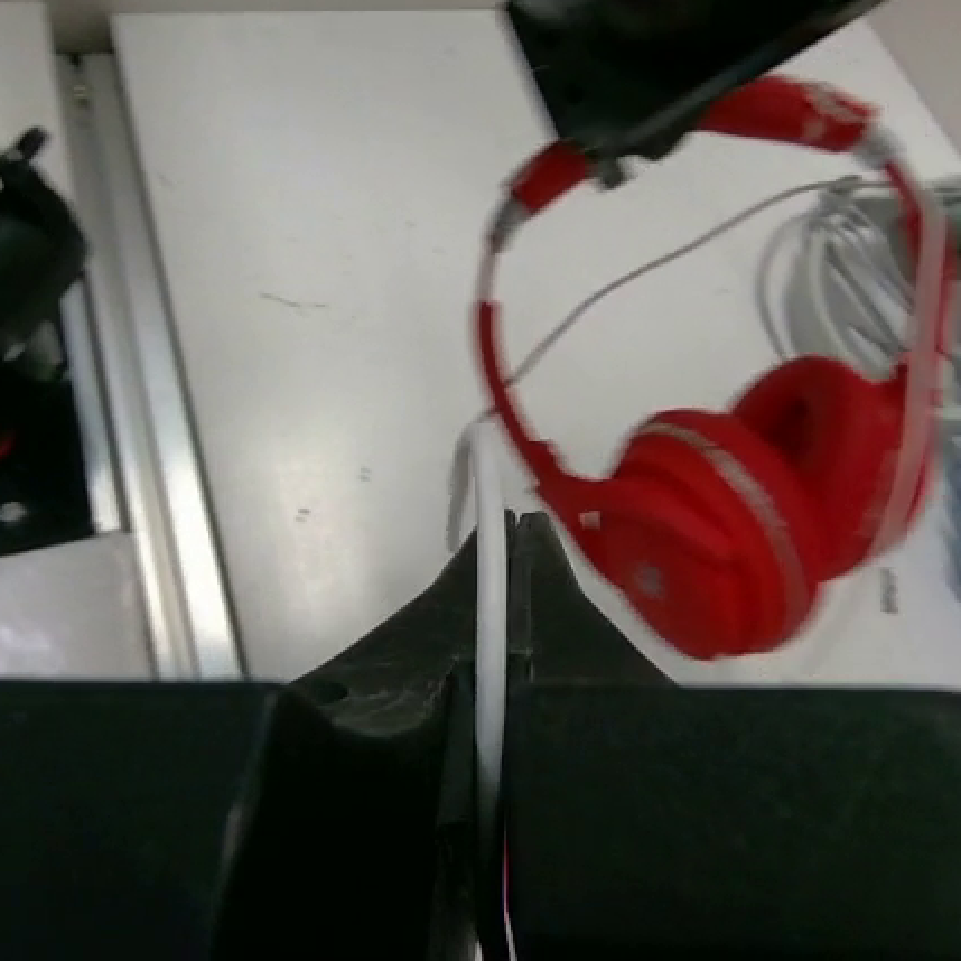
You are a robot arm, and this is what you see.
To bring the tool in line with the red headphones, nudge it right.
Ignoring sideways offset, the red earcup at pixel (706, 469) is ahead of the fingertips along the gripper's axis by 84 millimeters.
Along the gripper's pointing direction, the red headphones lie ahead of the fingertips by 69 millimeters.
To reach the red earcup at pixel (706, 469), the hand has to go right.
